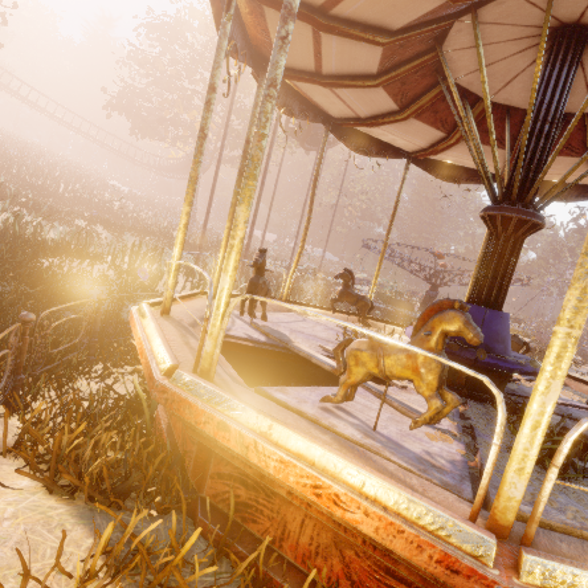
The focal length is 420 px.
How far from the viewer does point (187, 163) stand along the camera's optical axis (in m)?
43.2

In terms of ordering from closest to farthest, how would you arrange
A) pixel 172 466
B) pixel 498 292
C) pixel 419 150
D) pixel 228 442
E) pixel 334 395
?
pixel 228 442, pixel 334 395, pixel 172 466, pixel 498 292, pixel 419 150

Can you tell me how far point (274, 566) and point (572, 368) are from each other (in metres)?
23.8

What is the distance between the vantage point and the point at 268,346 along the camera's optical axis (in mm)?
4890

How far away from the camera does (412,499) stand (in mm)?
1815

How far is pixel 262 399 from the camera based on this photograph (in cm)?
279

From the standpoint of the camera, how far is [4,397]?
4268 millimetres

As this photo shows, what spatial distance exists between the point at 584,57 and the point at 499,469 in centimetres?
511

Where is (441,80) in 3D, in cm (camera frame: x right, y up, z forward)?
(194, 279, 575)

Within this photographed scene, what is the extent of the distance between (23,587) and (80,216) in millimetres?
22605

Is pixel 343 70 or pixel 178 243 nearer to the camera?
pixel 178 243

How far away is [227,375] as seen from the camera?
131 inches

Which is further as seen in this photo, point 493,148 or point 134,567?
point 493,148

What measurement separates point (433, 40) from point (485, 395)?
13.7 ft

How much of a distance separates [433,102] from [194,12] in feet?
131

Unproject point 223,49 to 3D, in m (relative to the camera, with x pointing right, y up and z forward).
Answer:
(-0.71, 2.41, 4.34)

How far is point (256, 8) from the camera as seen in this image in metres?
4.80

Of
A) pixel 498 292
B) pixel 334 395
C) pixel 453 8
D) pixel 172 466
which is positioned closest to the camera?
pixel 334 395

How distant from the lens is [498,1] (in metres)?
4.31

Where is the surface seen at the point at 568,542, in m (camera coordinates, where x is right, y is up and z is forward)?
(1.29, -1.17, 1.94)

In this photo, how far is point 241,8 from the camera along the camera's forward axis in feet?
16.6

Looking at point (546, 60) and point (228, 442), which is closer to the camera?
point (228, 442)

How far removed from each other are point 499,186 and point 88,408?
18.5 feet
